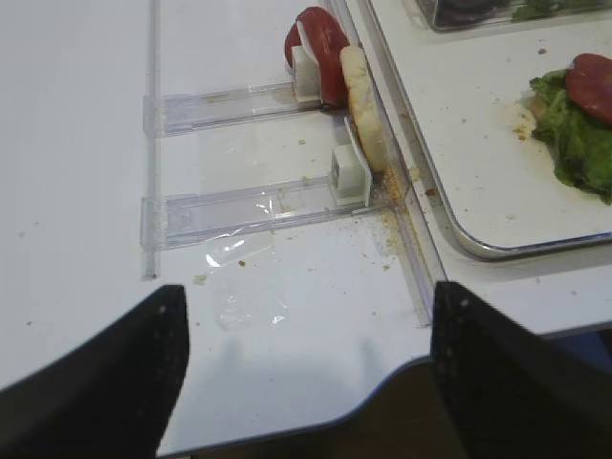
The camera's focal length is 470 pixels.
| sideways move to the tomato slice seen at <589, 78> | 20.3 cm right. |
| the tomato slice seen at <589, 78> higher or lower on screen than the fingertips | Higher. |
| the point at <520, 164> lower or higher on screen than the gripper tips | Higher. |
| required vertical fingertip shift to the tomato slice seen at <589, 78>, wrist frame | 3.2 cm up. |
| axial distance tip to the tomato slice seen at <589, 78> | 24.3 cm. |
